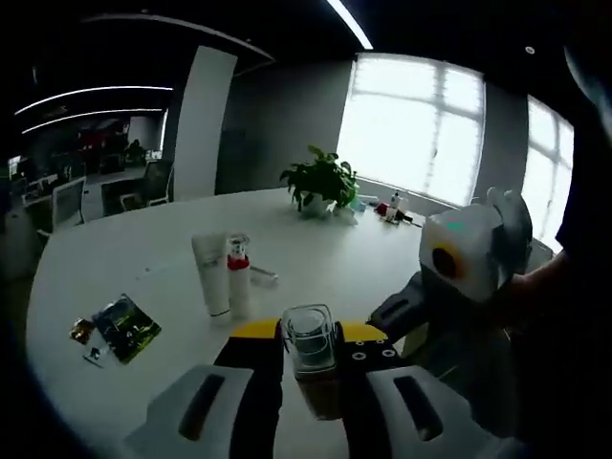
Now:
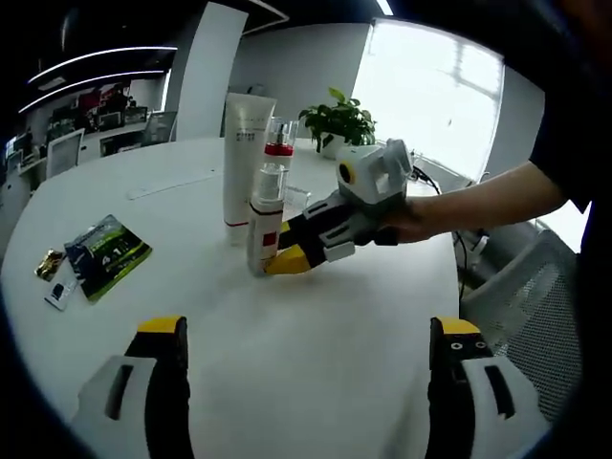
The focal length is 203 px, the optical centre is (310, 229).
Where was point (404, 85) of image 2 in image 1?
[387, 121]
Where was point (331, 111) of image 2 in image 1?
[311, 169]
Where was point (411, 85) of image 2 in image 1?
[395, 120]
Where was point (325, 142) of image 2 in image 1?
[306, 202]
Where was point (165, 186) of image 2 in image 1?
[164, 266]
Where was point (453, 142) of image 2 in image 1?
[440, 172]
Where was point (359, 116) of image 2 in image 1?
[337, 170]
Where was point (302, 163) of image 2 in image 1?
[282, 228]
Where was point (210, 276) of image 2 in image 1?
[202, 350]
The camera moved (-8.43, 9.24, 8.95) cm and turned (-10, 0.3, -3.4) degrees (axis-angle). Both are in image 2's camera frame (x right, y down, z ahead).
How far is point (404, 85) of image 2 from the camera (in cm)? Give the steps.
Match in image 1: (387, 121)
Lens distortion: too large to triangulate
Depth ≈ 172.1 cm
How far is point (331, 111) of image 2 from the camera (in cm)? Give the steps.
Match in image 1: (311, 169)
Lens distortion: too large to triangulate
Depth ≈ 83.8 cm
